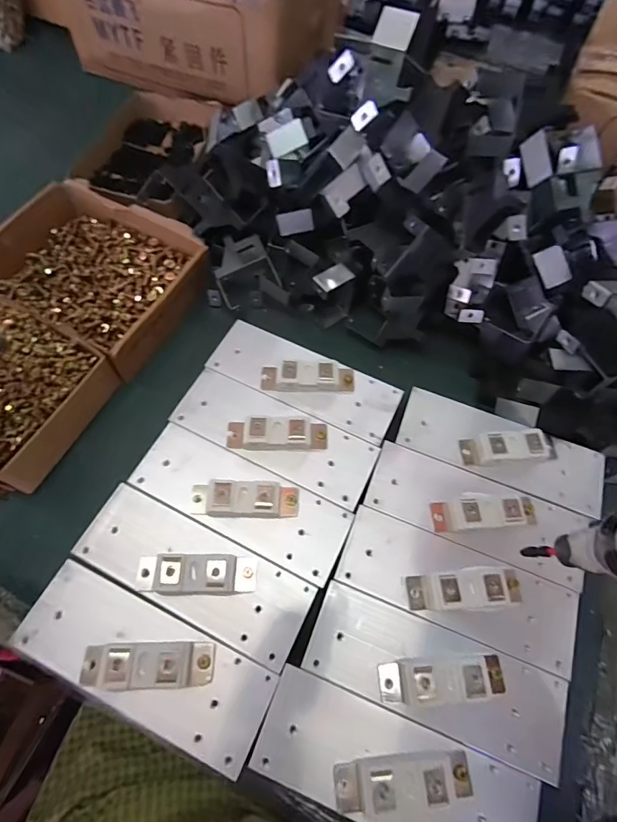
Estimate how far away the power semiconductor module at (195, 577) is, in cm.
32.4
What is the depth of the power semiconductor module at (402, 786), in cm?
27.5
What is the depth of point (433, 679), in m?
0.291
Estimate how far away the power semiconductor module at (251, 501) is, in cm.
35.1
